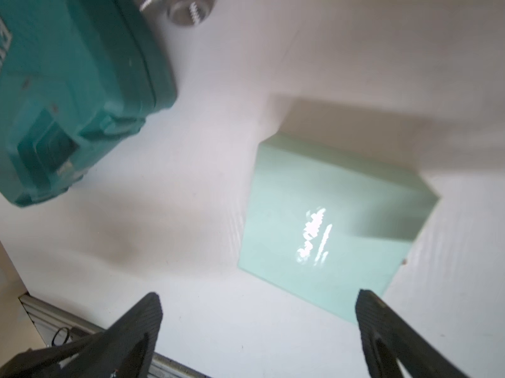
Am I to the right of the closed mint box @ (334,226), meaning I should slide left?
nope
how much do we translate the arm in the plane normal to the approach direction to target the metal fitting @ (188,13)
left by 4.2 cm; up by 12.1 cm
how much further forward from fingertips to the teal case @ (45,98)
9.7 cm
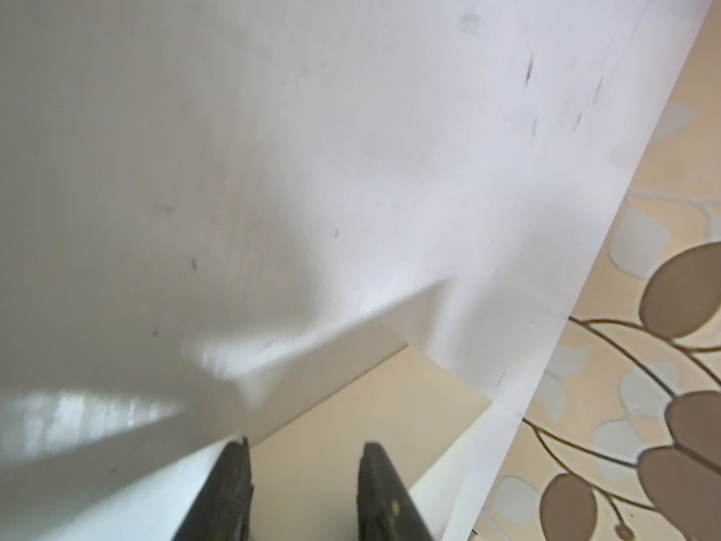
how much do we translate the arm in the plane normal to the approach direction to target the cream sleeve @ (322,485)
right by 0.5 cm; down by 1.4 cm
